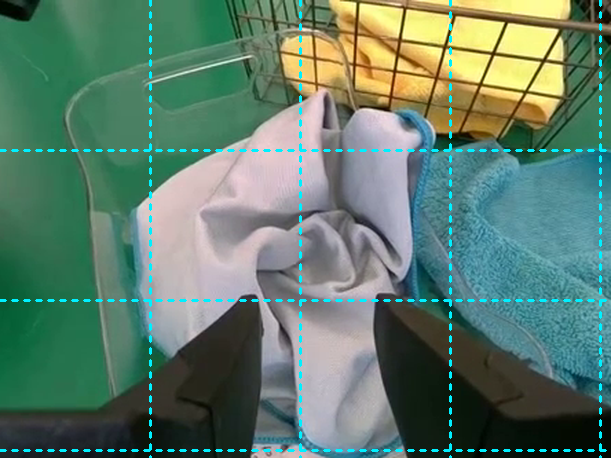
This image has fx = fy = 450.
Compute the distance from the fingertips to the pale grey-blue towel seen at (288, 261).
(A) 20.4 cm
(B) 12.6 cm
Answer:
B
